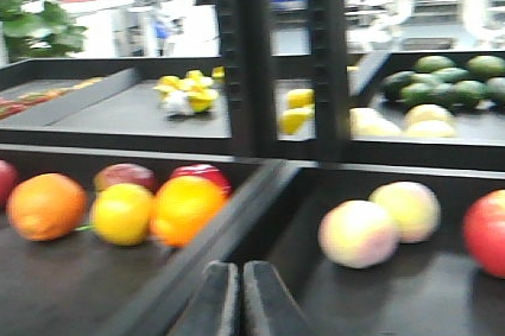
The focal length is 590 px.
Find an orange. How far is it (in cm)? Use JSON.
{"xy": [46, 204], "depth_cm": 79.1}
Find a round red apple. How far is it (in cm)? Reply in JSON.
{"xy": [126, 172], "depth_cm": 86.6}
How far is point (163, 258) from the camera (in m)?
0.751
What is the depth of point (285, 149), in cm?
93.2
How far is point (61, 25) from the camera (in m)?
2.798
